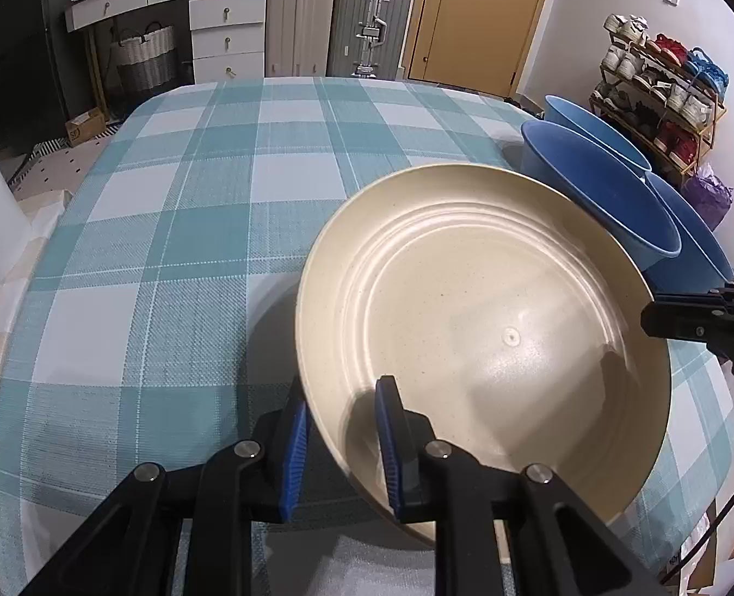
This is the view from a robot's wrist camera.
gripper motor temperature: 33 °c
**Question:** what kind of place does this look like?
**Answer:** it looks like a room indoors, with drawers, a door and a shoe rack in the background.

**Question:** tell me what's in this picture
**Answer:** a black gripper is holding a round beige plate by its rim over a table, with some blue bowls off to the right and a shoe rack behind.

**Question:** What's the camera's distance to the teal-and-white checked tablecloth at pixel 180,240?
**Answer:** 24.4 centimetres

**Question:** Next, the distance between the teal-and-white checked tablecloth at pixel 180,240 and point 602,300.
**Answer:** 33.6 centimetres

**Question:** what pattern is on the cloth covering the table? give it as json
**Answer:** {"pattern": "checked"}

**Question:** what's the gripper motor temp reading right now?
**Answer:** 33 °c

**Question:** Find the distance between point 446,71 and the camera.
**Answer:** 225.2 centimetres

